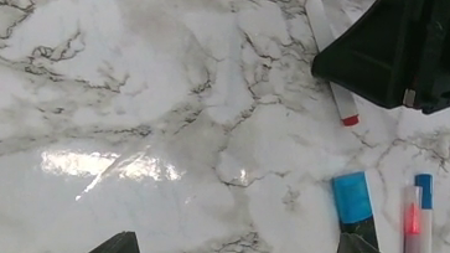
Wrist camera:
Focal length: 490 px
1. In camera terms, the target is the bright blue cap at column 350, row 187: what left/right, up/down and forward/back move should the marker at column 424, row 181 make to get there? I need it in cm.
7.4 cm to the left / 0.5 cm down / 6.3 cm back.
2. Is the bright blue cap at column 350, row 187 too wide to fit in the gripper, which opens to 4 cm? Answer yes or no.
No.
